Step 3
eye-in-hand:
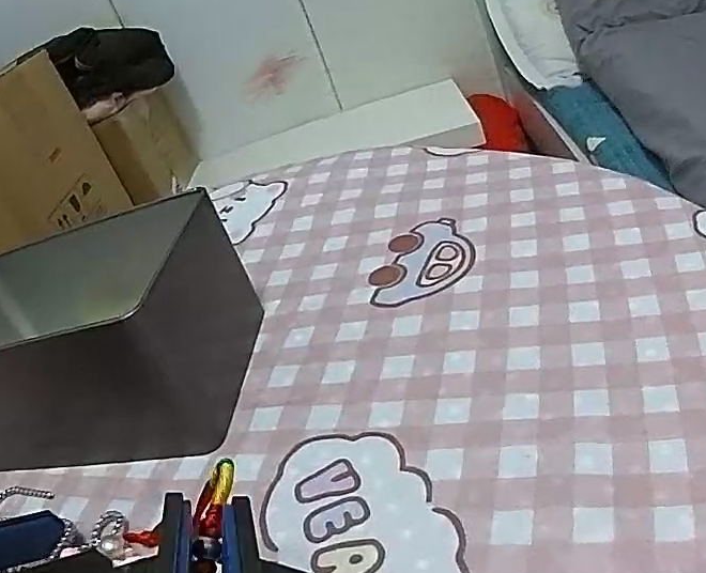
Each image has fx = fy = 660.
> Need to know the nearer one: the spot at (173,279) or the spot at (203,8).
The spot at (173,279).
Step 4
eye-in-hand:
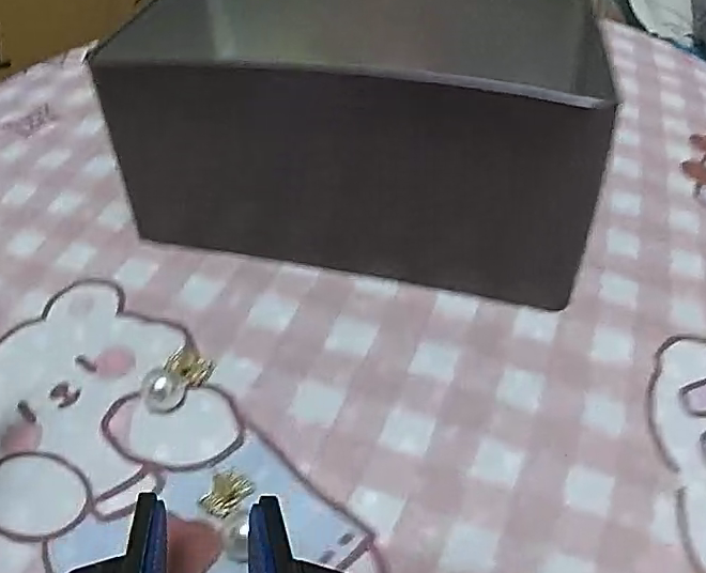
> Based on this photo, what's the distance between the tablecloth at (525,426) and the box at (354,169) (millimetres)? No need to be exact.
78 mm.
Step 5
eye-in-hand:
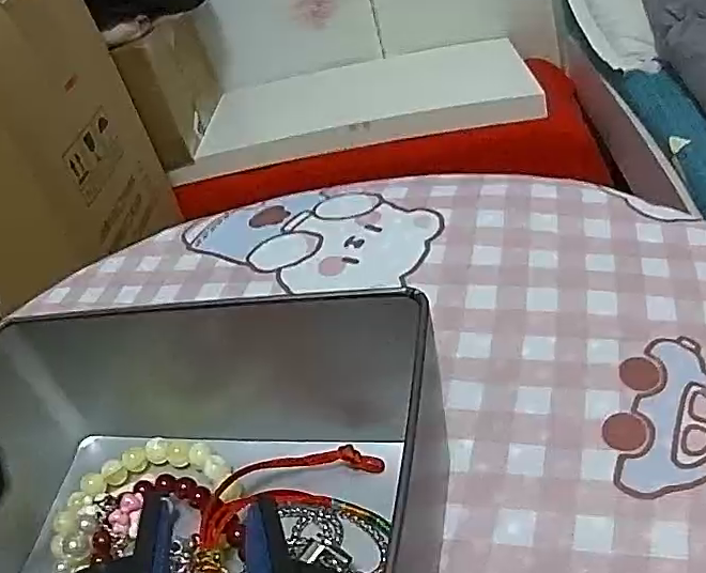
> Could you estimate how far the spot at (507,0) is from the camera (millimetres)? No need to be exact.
1244 mm.
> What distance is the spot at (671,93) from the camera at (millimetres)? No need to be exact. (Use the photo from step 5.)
898 mm.
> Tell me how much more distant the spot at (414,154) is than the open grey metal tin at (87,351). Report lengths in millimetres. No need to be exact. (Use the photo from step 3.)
183 mm.
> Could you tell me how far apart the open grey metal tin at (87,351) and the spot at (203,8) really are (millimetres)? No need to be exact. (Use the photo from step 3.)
1315 mm.
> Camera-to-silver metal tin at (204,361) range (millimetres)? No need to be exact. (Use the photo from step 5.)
198 mm.
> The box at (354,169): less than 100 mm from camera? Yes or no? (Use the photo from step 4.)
No.
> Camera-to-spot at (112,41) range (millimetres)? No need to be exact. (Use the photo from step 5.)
983 mm.
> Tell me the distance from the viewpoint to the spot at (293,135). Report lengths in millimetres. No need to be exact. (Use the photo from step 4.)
169 mm.
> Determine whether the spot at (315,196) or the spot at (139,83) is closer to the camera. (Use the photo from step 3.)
The spot at (315,196).
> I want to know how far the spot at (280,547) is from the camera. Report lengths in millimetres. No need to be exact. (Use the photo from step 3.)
195 mm.
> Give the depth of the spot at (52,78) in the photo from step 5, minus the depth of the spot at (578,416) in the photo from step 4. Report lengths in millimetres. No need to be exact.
607 mm.
